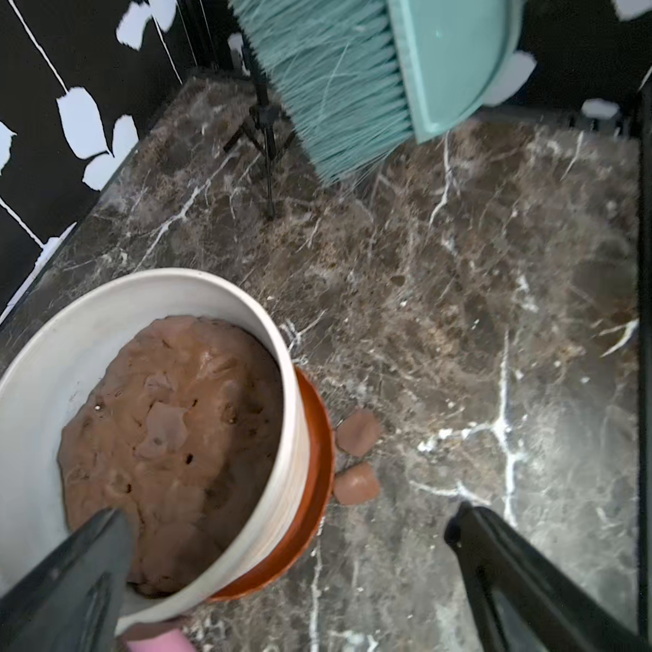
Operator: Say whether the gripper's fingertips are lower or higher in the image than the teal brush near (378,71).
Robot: lower
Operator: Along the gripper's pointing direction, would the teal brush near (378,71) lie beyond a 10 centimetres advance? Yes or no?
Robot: yes
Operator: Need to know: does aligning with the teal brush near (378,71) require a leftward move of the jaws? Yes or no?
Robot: no
